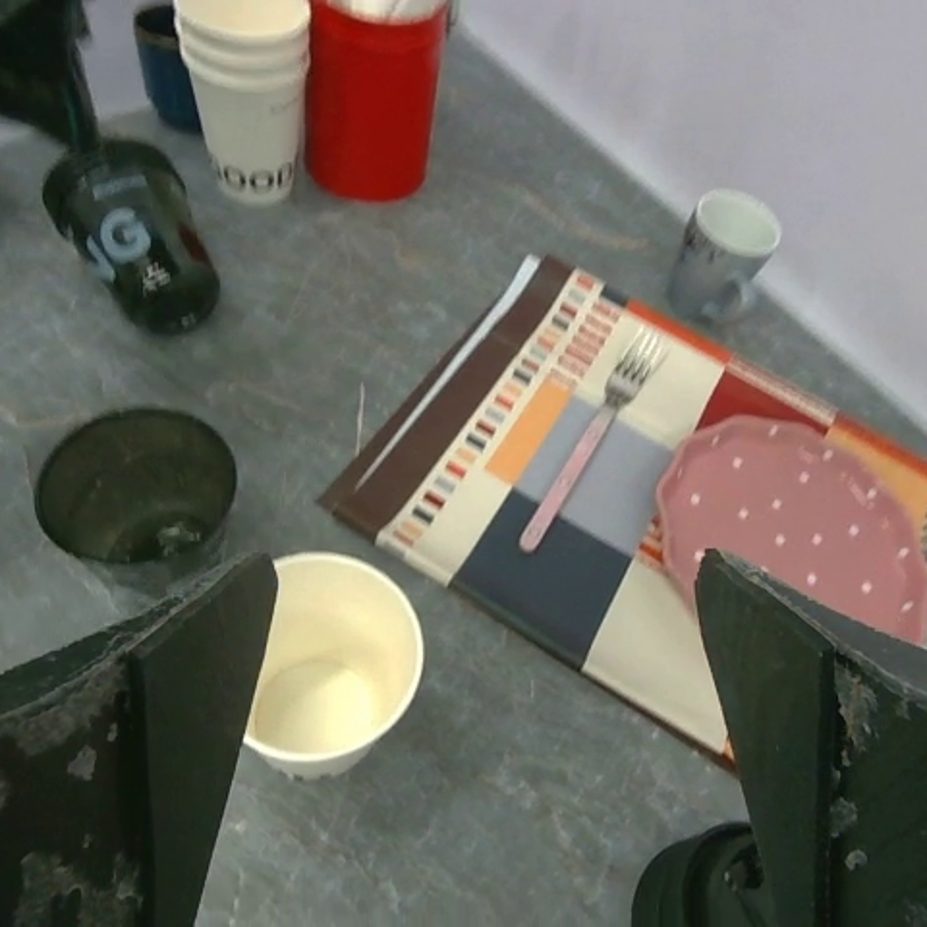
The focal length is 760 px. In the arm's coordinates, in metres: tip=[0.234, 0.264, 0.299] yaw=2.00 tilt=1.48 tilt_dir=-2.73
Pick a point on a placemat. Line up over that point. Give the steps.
Placemat: pixel (445, 491)
Where the gripper would land: (377, 829)
Gap right in the image ≈ 0.028 m
Gap up in the image ≈ 0.202 m
Image right, in the arm's axes = (cos(yaw), sin(yaw)) = (cos(2.00), sin(2.00)) = (-0.416, 0.909)
Image up, in the arm's axes = (-sin(yaw), cos(yaw)) = (-0.909, -0.416)
Move = gap right * image right + gap up * image up = 0.028 * (-0.416, 0.909) + 0.202 * (-0.909, -0.416) = (-0.195, -0.059) m
New position = tip + move = (0.234, 0.264) + (-0.195, -0.059) = (0.039, 0.205) m
Distance to move = sqrt((-0.195)^2 + (-0.059)^2) = 0.204 m
Lined up before the move (within 0.02 m)? 0.204 >= 0.02, so no
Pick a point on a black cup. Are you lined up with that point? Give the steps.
Black cup: pixel (114, 197)
Where the gripper would land: (377, 829)
Gap right in the image ≈ -0.200 m
Gap up in the image ≈ 0.343 m
Image right, in the arm's axes = (cos(yaw), sin(yaw)) = (cos(2.00), sin(2.00)) = (-0.416, 0.909)
Image up, in the arm's axes = (-sin(yaw), cos(yaw)) = (-0.909, -0.416)
Move = gap right * image right + gap up * image up = -0.200 * (-0.416, 0.909) + 0.343 * (-0.909, -0.416) = (-0.229, -0.324) m
New position = tip + move = (0.234, 0.264) + (-0.229, -0.324) = (0.005, -0.060) m
Distance to move = sqrt((-0.229)^2 + (-0.324)^2) = 0.397 m
Lined up (within 0.02 m)? 0.397 >= 0.02, so no
